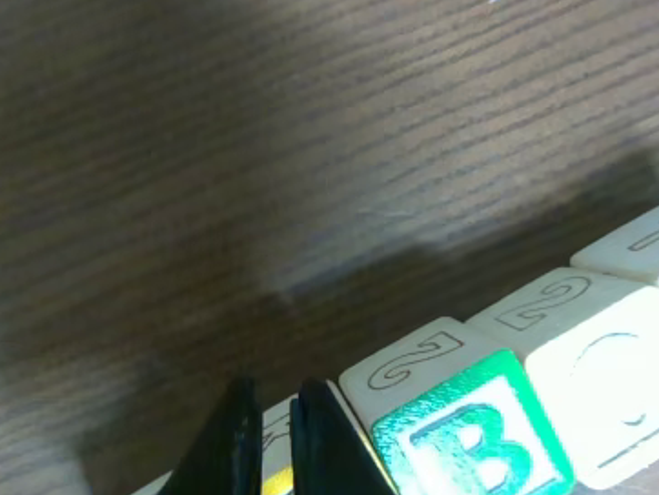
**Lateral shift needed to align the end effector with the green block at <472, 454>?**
Right 0.037m

